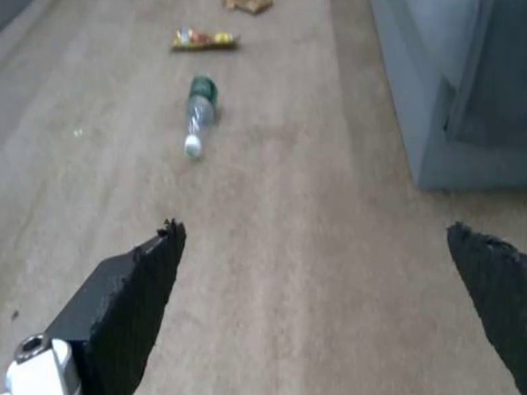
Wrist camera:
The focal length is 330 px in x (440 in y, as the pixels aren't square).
For a two-finger grasp, how wide is the bottle at (203, 93)? Tell me briefly. Approximately 5.8 centimetres.
